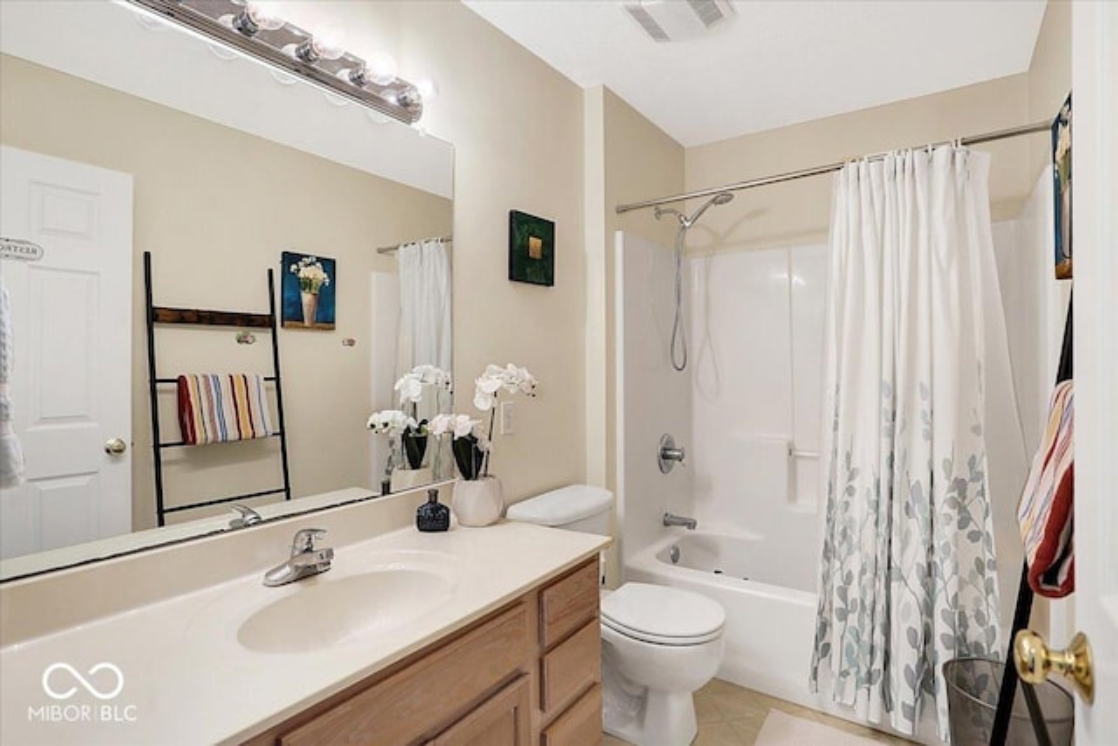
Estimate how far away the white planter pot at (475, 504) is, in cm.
178.4
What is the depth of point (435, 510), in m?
1.70
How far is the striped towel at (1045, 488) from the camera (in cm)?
86.3
